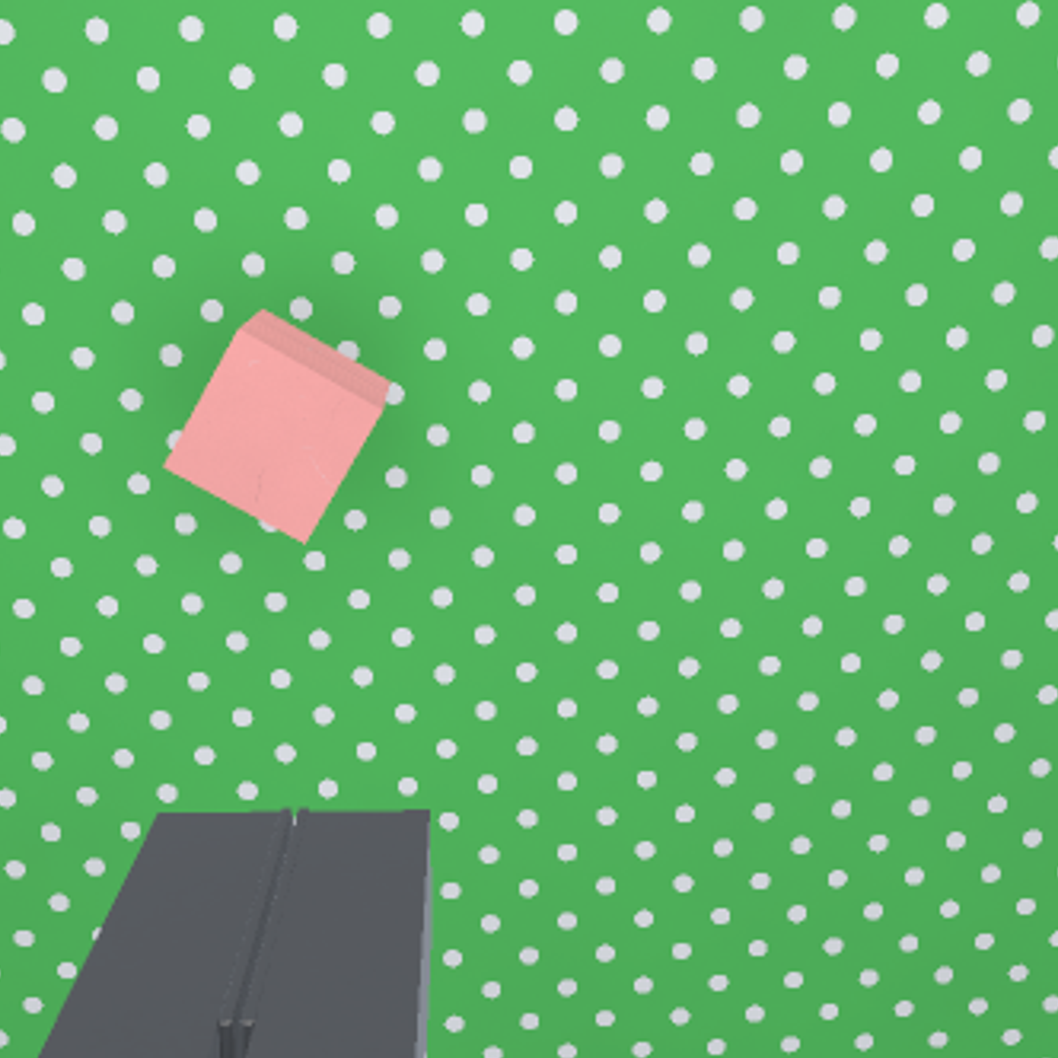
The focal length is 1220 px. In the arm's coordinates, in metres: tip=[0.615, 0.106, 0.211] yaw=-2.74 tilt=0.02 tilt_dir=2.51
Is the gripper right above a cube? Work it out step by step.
Cube: pixel (278, 425)
Going straight down, the gripper lands at: (390, 437)
Offset right in the image: about -0.024 m
Offset up in the image: about 0.011 m
Image right, in the arm's axes = (cos(yaw), sin(yaw)) = (cos(-2.74), sin(-2.74)) = (-0.920, -0.391)
Image up, in the arm's axes = (-sin(yaw), cos(yaw)) = (0.391, -0.920)
Move = offset right * image right + offset up * image up = -0.024 * (-0.920, -0.391) + 0.011 * (0.391, -0.920) = (0.026, -0.001) m
Goal = tip + move = (0.615, 0.106) + (0.026, -0.001) = (0.641, 0.105) m
Length of the move = sqrt(0.026^2 + (-0.001)^2) = 0.026 m
Lined up (within 0.02 m)? 0.026 >= 0.02, so no
